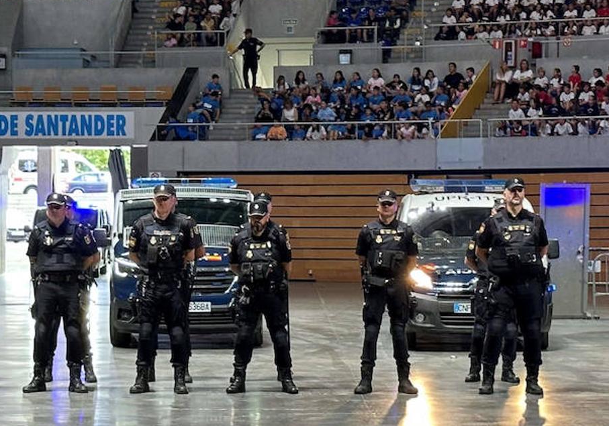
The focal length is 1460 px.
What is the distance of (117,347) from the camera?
1864 cm

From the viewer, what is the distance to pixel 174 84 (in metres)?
35.7

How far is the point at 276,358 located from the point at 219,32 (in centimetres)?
2336

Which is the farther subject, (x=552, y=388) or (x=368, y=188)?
(x=368, y=188)

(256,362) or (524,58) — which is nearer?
(256,362)

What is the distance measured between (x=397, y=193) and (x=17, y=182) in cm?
2399

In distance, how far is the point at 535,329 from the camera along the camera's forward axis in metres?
14.0

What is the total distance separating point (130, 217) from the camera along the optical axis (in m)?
19.4

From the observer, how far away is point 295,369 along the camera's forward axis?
16.3 meters

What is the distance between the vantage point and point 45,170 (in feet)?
148

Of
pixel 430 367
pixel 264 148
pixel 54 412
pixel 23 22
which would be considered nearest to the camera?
pixel 54 412

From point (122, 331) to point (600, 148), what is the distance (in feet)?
48.4

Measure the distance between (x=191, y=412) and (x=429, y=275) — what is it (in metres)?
5.89

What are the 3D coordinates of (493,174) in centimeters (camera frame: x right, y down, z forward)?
(407, -84, 3136)

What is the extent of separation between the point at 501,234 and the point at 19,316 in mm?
11494

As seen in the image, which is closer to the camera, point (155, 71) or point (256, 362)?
point (256, 362)

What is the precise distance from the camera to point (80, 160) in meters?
55.7

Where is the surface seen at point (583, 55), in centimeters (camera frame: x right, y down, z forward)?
(647, -367, 3382)

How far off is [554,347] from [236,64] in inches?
781

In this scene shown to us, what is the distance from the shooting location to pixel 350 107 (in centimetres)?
3318

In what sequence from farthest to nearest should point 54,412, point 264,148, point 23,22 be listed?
point 23,22
point 264,148
point 54,412

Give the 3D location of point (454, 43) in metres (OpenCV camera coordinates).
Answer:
(3.59, -4.06, 34.95)

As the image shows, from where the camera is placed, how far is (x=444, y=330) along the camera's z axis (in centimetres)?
1798
